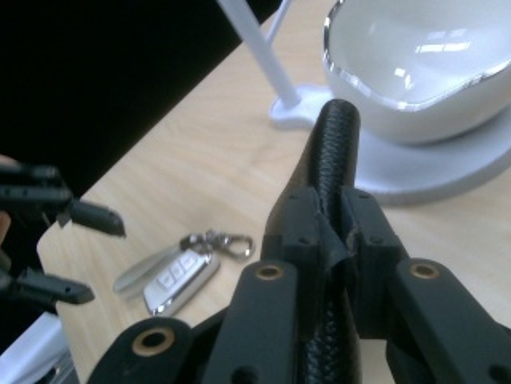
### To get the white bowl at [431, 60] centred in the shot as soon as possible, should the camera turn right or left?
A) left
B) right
B) right

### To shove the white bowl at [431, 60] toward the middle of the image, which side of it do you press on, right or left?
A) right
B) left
A) right

